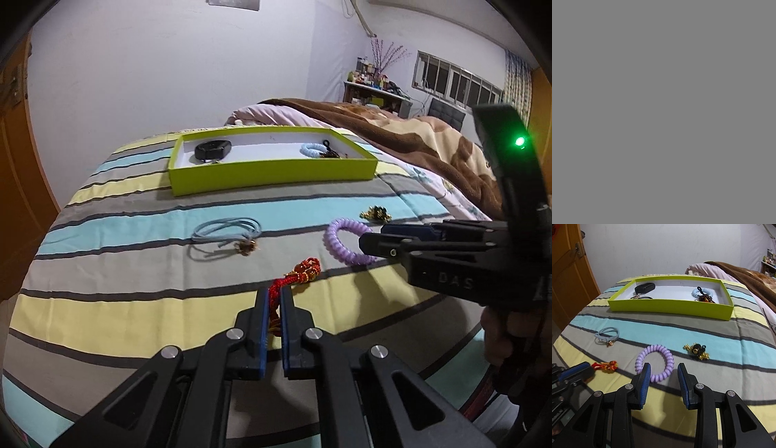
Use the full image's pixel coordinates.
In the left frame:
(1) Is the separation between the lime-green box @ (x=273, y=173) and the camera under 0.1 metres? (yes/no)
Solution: no
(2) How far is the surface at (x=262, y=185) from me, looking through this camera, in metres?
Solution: 0.244
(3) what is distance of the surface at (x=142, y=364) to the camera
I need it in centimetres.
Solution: 9.4
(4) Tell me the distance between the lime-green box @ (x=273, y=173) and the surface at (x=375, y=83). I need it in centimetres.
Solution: 263.3
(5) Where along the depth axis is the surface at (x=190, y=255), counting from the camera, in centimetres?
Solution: 16.2
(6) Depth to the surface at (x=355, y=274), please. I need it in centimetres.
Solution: 16.0
